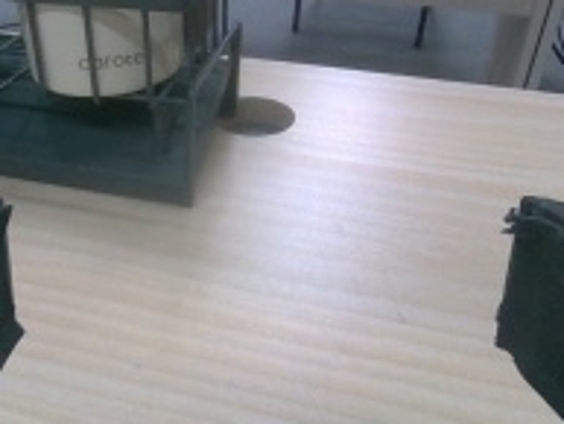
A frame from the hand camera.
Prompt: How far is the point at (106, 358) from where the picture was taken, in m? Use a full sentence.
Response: From the lens, the point at (106, 358) is about 0.225 metres away.

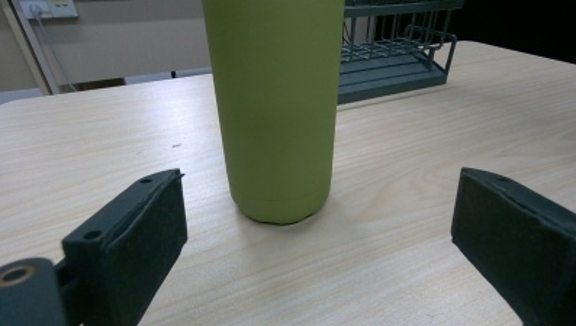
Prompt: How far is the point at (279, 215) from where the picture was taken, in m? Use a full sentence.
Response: From the lens, the point at (279, 215) is about 0.197 metres away.

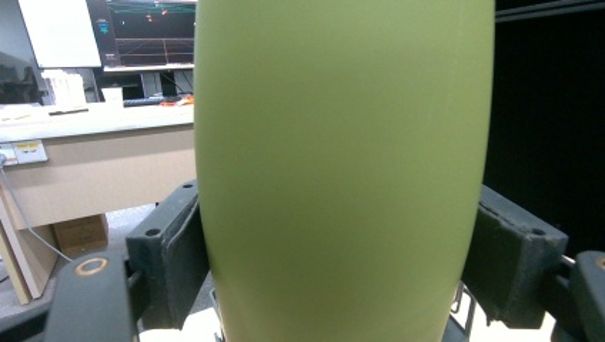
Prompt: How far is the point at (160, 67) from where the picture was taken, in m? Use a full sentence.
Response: From the lens, the point at (160, 67) is about 1.589 metres away.

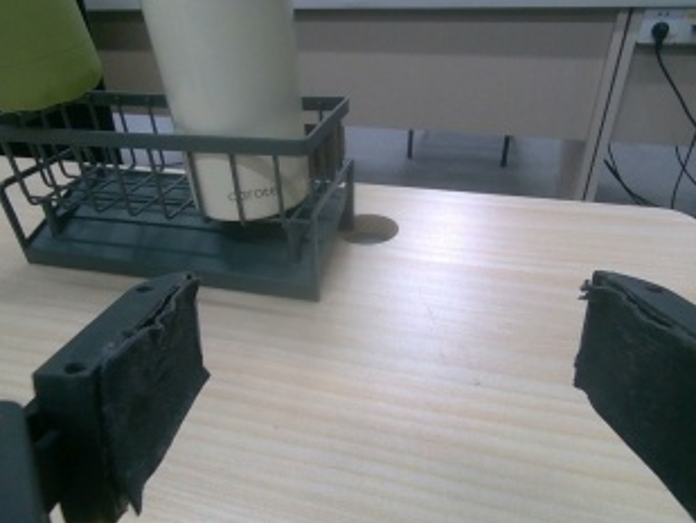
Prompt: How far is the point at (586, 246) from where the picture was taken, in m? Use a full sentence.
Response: From the lens, the point at (586, 246) is about 0.352 metres away.

